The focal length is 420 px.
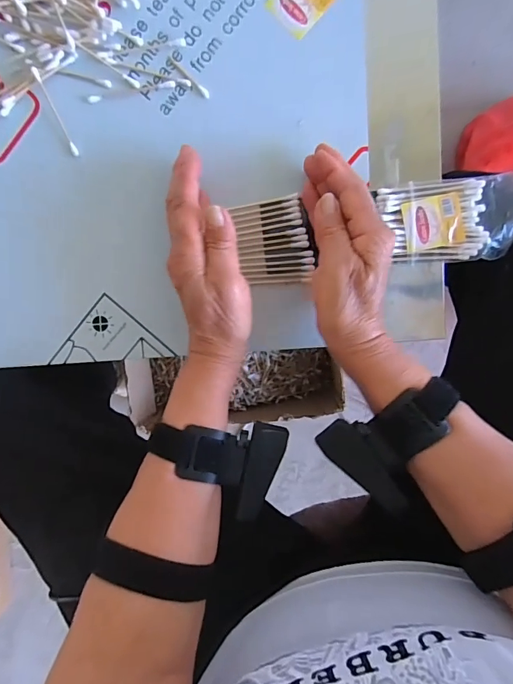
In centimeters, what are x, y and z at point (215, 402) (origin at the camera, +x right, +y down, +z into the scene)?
(-3.0, 4.3, 29.9)

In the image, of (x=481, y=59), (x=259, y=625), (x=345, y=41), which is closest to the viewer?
(x=259, y=625)

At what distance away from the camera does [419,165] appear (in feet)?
1.130

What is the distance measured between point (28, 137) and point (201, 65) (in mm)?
156

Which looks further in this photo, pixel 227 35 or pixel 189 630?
pixel 227 35

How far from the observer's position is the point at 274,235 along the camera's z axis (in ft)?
1.163

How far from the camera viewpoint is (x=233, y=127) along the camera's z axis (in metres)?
0.349

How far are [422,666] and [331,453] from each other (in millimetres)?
141

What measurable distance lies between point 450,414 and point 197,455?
0.165 meters

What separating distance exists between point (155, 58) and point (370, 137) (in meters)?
0.187

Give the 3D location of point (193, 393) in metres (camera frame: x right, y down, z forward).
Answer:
(-0.045, 0.037, 0.298)

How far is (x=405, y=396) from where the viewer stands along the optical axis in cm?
28.1

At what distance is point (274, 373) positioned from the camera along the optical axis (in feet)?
2.463

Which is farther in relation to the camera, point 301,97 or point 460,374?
point 460,374

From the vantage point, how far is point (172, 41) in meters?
0.336

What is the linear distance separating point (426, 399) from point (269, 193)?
210 mm

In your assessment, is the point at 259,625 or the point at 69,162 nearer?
the point at 259,625

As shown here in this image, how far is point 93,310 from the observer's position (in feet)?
1.202

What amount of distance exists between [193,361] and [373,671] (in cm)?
19.6

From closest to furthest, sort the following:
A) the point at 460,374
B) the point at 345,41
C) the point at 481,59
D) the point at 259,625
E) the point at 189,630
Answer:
the point at 189,630 → the point at 259,625 → the point at 345,41 → the point at 460,374 → the point at 481,59

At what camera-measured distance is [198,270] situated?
28.4 centimetres

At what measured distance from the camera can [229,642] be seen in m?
0.299

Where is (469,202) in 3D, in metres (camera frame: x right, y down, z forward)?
(0.165, -0.109, 0.333)
